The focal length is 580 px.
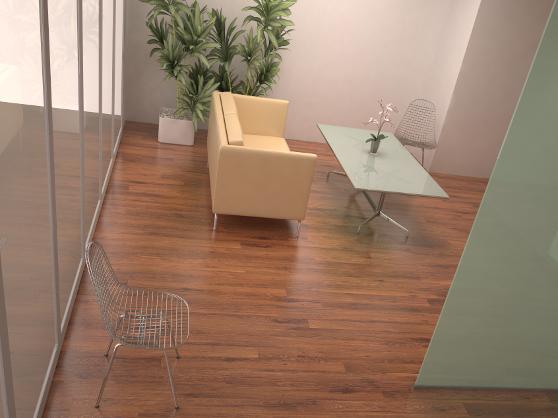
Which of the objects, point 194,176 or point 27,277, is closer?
point 27,277

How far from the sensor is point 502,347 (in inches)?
145

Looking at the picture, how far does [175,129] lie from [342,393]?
4425 millimetres

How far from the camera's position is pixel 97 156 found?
195 inches

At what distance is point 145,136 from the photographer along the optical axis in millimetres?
7284

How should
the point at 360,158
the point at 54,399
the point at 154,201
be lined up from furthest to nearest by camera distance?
the point at 360,158 → the point at 154,201 → the point at 54,399

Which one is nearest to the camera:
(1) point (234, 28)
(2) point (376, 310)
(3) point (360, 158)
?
(2) point (376, 310)

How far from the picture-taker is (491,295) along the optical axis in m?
3.49

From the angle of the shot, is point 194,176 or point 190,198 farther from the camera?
point 194,176

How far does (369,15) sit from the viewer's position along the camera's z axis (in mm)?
7552

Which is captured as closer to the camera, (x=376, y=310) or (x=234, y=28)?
(x=376, y=310)

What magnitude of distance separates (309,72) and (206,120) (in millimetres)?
1483

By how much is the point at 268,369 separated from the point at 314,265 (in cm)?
150

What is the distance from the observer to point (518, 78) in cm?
740

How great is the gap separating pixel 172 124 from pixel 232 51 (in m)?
1.11

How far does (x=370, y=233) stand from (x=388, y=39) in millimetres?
3097

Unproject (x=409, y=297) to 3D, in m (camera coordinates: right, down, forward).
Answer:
(1.09, 0.74, 4.80)

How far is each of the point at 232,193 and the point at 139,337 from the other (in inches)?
89.2

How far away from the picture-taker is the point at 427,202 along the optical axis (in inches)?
269

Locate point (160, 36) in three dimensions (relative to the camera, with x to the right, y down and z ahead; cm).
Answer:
(-134, -194, 685)

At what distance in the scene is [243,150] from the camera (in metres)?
5.07

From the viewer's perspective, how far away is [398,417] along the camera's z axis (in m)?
3.48

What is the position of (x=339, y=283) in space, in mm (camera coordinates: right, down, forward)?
(506, 624, 4836)
